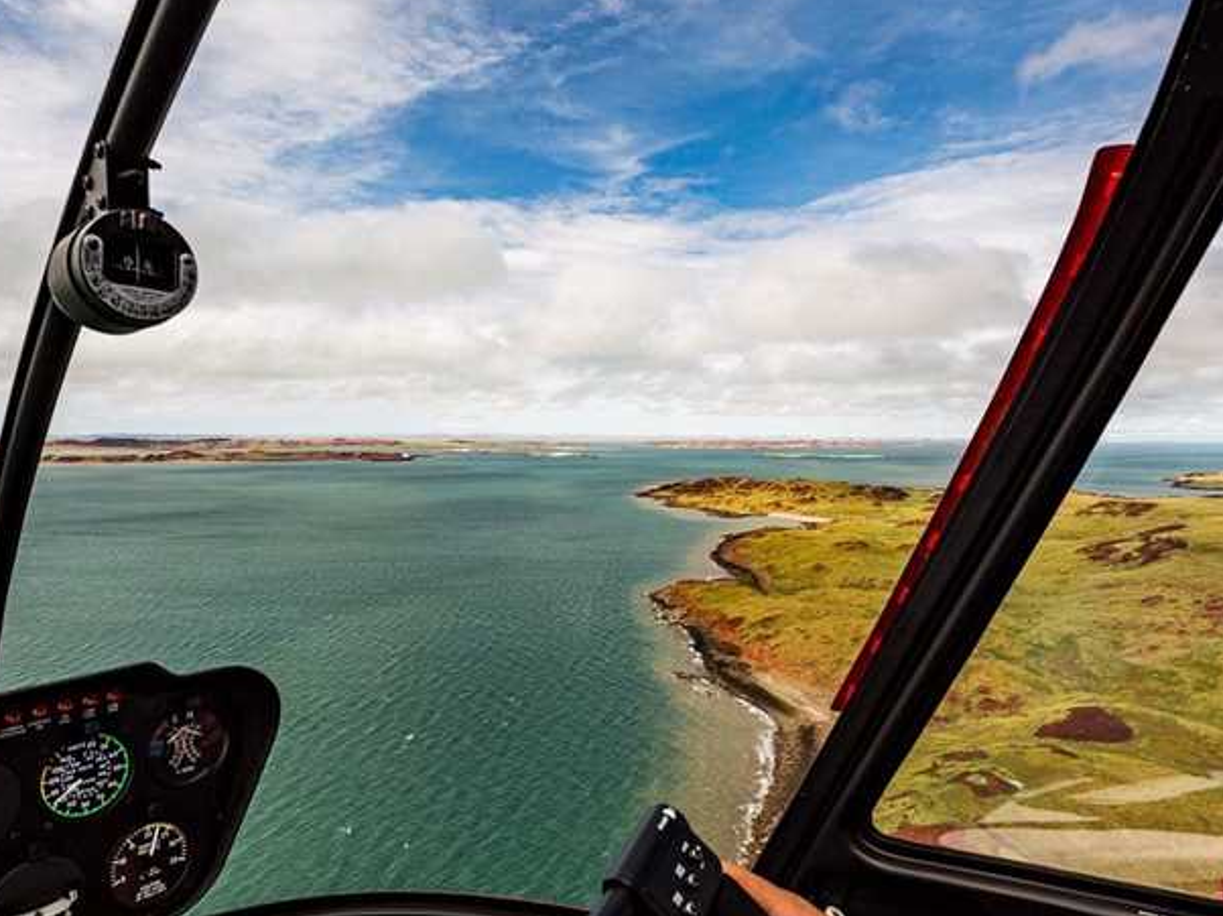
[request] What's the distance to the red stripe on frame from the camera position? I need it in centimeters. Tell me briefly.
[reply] About 69.0 cm from the camera.
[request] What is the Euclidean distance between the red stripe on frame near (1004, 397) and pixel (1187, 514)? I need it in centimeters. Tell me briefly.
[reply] I get 15.4 cm.
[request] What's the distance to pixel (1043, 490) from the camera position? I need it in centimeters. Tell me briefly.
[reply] Close to 69.9 cm.
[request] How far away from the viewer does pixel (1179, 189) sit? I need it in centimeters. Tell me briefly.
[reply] 59.5 cm, roughly.
